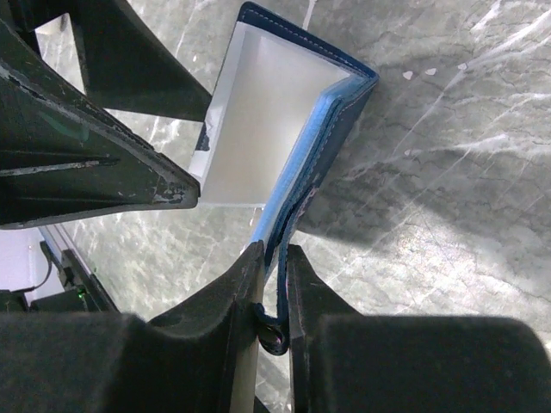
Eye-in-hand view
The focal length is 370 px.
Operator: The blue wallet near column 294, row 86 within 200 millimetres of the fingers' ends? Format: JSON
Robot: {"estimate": true}
